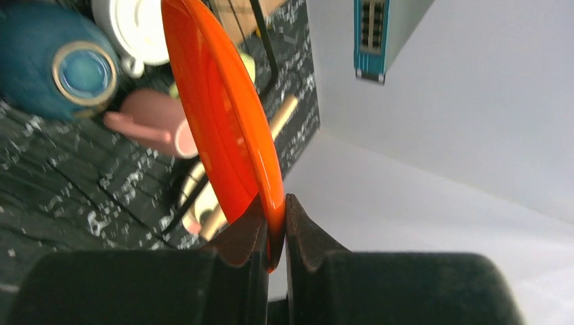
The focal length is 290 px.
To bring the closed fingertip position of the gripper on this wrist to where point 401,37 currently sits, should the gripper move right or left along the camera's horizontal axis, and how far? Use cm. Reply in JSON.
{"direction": "right", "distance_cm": 16.1}

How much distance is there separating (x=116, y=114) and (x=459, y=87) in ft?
2.448

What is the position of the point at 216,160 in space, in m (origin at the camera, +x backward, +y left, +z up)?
(-0.188, 0.042, 0.003)

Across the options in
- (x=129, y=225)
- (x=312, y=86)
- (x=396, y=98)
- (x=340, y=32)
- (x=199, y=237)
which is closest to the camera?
(x=129, y=225)

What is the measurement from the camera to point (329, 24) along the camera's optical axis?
77.5cm

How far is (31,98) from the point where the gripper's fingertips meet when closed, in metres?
0.279

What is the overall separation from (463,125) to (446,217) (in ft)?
0.948

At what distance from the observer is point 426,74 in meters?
0.736

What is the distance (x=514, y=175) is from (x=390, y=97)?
16.33 inches

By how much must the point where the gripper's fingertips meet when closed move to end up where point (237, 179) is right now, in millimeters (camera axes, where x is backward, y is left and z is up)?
(-33, 25, 9)

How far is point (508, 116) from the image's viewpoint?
703 millimetres

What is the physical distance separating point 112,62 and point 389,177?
912mm

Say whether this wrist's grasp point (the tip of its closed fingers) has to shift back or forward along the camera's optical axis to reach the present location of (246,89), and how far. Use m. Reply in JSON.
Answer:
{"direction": "back", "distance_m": 0.040}

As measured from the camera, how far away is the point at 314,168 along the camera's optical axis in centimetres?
108.4

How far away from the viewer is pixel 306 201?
1.008m

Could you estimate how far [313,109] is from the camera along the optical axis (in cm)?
103.4

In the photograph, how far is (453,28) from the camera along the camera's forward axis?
0.618 m

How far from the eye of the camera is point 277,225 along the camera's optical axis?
11.2 cm

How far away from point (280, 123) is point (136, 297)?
0.426 m

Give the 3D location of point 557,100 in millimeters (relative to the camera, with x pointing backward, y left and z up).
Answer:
(-616, -588, 138)

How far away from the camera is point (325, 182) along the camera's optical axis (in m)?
1.042

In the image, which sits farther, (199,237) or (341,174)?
(341,174)

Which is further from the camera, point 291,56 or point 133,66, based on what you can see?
point 291,56

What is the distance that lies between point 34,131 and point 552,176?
1.096 meters

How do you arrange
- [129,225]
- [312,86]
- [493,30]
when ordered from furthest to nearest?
[312,86] > [493,30] > [129,225]

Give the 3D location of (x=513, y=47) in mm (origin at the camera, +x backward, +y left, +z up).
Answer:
(-586, -471, 239)

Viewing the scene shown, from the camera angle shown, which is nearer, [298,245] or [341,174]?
[298,245]
